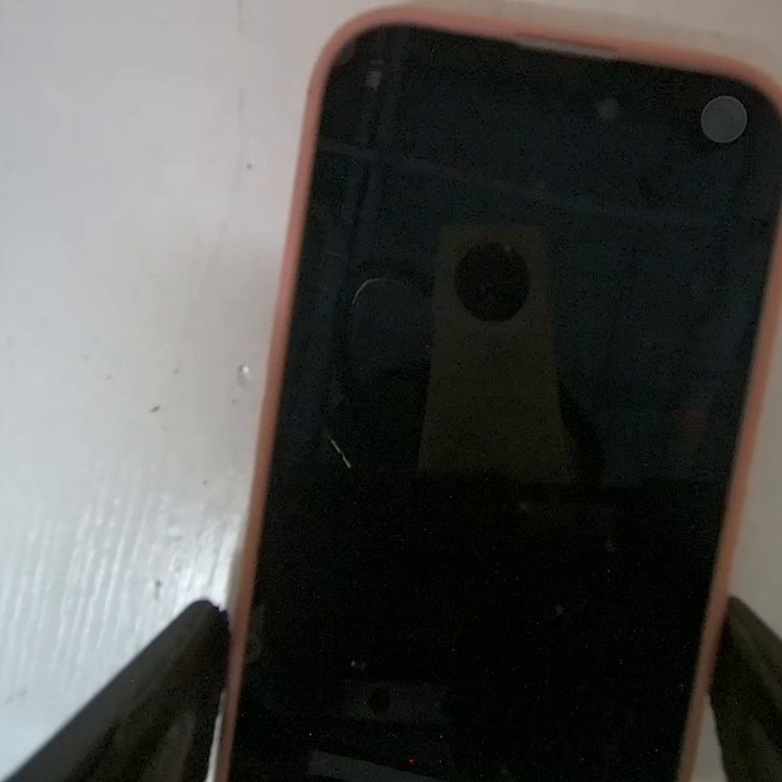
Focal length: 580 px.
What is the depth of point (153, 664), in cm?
7.7
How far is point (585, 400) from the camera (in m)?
0.087
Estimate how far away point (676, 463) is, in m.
0.087
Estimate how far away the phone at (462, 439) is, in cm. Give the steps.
True size ≈ 7.3 cm
Opposite edges: (264, 410), (742, 481)
Size in the image = sqrt((742 - 264)^2 + (481 - 410)^2) = 483 px
Distance = focal length * true size / size in the image = 580 * 7.3 / 483 = 8.8 cm
